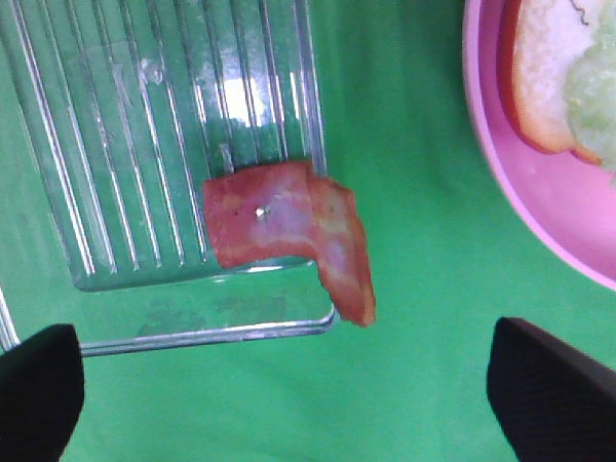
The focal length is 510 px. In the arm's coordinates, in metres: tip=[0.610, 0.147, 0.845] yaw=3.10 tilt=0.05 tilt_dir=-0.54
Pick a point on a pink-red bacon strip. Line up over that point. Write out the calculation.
Pink-red bacon strip: pixel (268, 210)
Where the gripper would land: (292, 215)
Gap right in the image ≈ -0.011 m
Gap up in the image ≈ 0.001 m
Image right, in the arm's axes = (cos(yaw), sin(yaw)) = (cos(3.10), sin(3.10)) = (-0.999, 0.042)
Image up, in the arm's axes = (-sin(yaw), cos(yaw)) = (-0.042, -0.999)
Move = gap right * image right + gap up * image up = -0.011 * (-0.999, 0.042) + 0.001 * (-0.042, -0.999) = (0.011, -0.001) m
Goal = tip + move = (0.610, 0.147) + (0.011, -0.001) = (0.621, 0.146) m
Length of the move = sqrt(0.011^2 + (-0.001)^2) = 0.011 m
Already lined up (within 0.02 m)? 0.011 < 0.02, so yes
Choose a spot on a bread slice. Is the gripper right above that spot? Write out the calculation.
Bread slice: pixel (546, 35)
Where the gripper would land: (292, 215)
Gap right in the image ≈ 0.087 m
Gap up in the image ≈ 0.075 m
Image right, in the arm's axes = (cos(yaw), sin(yaw)) = (cos(3.10), sin(3.10)) = (-0.999, 0.042)
Image up, in the arm's axes = (-sin(yaw), cos(yaw)) = (-0.042, -0.999)
Move = gap right * image right + gap up * image up = 0.087 * (-0.999, 0.042) + 0.075 * (-0.042, -0.999) = (-0.090, -0.071) m
Goal = tip + move = (0.610, 0.147) + (-0.090, -0.071) = (0.520, 0.076) m
Length of the move = sqrt((-0.090)^2 + (-0.071)^2) = 0.115 m
Lined up (within 0.02 m)? 0.115 >= 0.02, so no
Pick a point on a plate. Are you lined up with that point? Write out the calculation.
Plate: pixel (562, 195)
Where the gripper would land: (292, 215)
Gap right in the image ≈ 0.108 m
Gap up in the image ≈ 0.015 m
Image right, in the arm's axes = (cos(yaw), sin(yaw)) = (cos(3.10), sin(3.10)) = (-0.999, 0.042)
Image up, in the arm's axes = (-sin(yaw), cos(yaw)) = (-0.042, -0.999)
Move = gap right * image right + gap up * image up = 0.108 * (-0.999, 0.042) + 0.015 * (-0.042, -0.999) = (-0.109, -0.010) m
Goal = tip + move = (0.610, 0.147) + (-0.109, -0.010) = (0.501, 0.137) m
Length of the move = sqrt((-0.109)^2 + (-0.010)^2) = 0.109 m
Lined up (within 0.02 m)? 0.109 >= 0.02, so no
